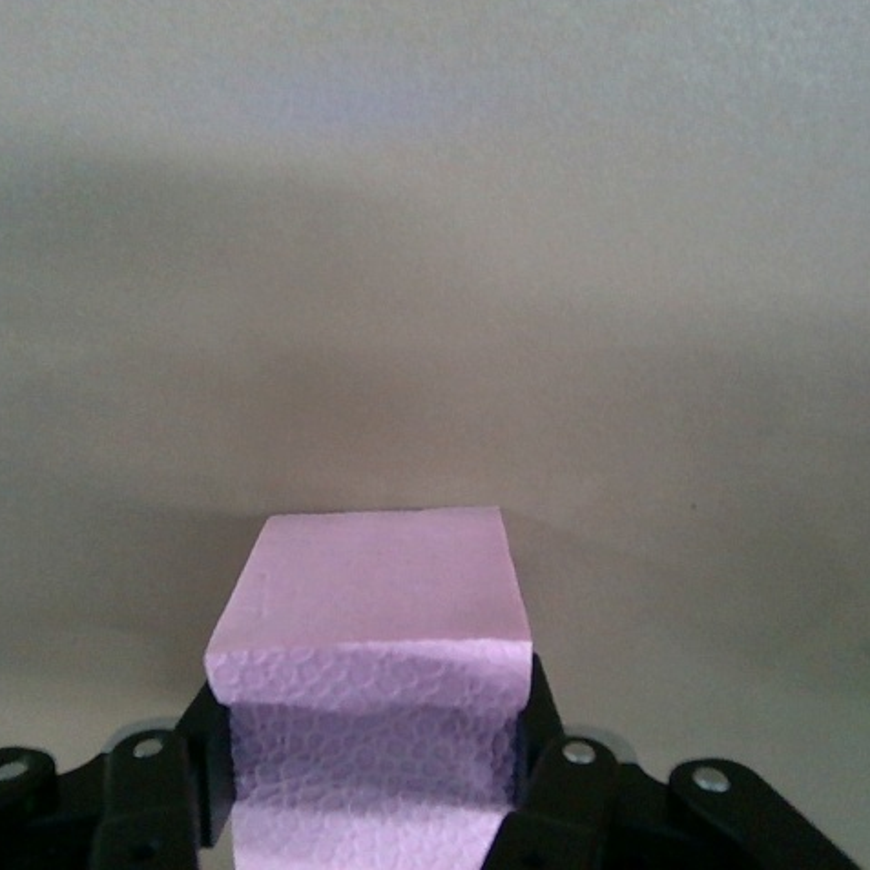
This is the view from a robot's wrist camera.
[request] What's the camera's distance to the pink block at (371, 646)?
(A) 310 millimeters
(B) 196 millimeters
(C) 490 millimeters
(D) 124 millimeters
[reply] (D) 124 millimeters
